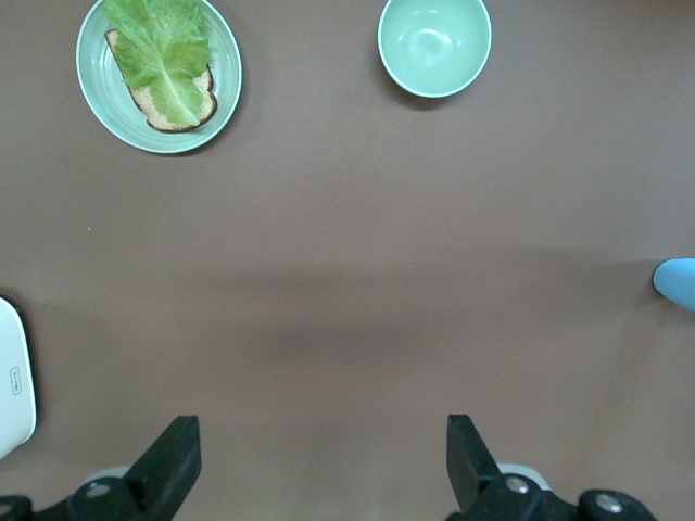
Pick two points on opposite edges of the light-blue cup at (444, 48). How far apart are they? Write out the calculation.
True size ≈ 13.1 cm
Edge pixels: (379, 48), (490, 48)
Size in pixels = 490 − 379 = 111 px
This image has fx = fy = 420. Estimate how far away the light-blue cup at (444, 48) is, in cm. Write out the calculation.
Depth = focal length × true size / size in pixels = 420 × 13.1 / 111 = 49.6 cm
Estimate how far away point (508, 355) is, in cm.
62.5
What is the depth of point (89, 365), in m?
0.609
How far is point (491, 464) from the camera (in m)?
0.116
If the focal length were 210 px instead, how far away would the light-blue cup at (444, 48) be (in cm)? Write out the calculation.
Depth = focal length × true size / size in pixels = 210 × 13.1 / 111 = 24.8 cm
